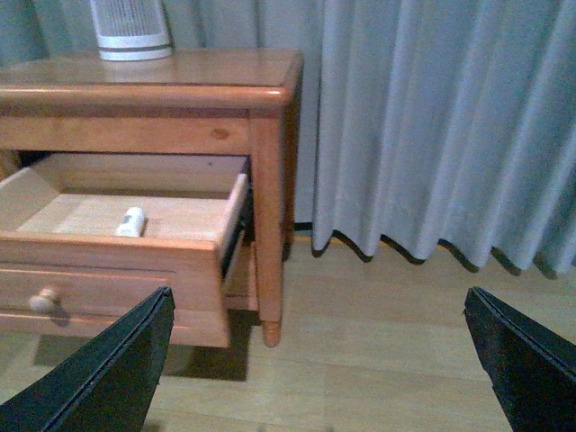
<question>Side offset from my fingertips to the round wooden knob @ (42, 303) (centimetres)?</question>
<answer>26.1 cm left, roughly.</answer>
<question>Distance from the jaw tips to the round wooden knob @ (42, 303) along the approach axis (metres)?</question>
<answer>Roughly 0.196 m.</answer>
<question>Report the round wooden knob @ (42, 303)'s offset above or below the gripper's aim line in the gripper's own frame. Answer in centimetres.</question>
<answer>The gripper should go 18.7 cm down.</answer>
